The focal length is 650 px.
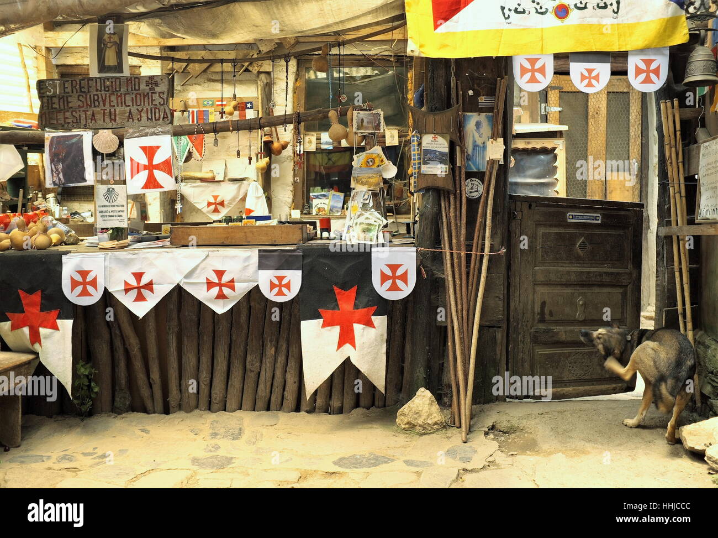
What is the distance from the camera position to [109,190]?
579cm

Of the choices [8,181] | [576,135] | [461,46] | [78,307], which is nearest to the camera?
[461,46]

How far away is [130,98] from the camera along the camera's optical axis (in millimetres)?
5727

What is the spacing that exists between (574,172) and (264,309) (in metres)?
7.05

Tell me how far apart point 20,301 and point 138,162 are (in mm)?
1524

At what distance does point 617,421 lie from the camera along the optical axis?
5262 millimetres

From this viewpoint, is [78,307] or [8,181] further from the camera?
[8,181]

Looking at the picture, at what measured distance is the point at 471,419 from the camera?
5.32 m

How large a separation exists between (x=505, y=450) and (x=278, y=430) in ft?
5.98

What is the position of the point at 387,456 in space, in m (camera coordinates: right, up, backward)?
(0.21, -1.36, -4.71)

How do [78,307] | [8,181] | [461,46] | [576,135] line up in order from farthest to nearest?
[576,135]
[8,181]
[78,307]
[461,46]

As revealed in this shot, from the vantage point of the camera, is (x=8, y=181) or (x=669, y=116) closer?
(x=669, y=116)

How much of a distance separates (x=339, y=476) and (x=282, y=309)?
164 cm

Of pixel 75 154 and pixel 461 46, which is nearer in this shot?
pixel 461 46

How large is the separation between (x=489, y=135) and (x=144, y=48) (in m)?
6.70

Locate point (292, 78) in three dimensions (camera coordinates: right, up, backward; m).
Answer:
(-1.02, 2.93, -9.97)

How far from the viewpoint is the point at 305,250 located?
5.25 metres

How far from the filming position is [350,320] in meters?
5.23

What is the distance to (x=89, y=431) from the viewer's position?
5363 mm

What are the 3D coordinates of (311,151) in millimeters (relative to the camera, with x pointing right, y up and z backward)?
(-738, 1837, -10102)

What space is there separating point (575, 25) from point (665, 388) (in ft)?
8.76

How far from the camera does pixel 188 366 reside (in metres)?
5.64

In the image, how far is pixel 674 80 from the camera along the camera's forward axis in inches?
218
